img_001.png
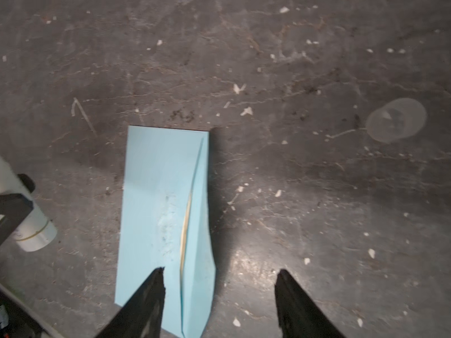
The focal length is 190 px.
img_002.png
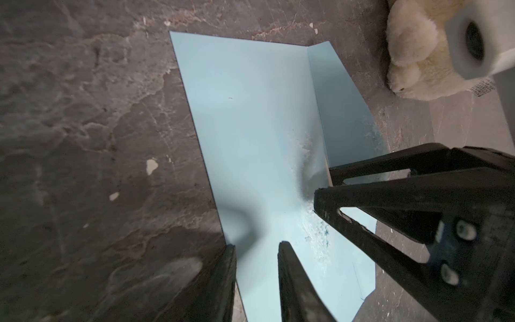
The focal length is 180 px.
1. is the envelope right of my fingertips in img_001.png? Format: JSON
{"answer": false}
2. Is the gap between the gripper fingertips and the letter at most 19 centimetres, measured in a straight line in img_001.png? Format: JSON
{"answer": true}
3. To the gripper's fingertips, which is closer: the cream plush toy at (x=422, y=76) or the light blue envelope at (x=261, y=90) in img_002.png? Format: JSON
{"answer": "light blue envelope"}
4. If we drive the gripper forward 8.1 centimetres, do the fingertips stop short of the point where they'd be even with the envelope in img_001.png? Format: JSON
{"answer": true}
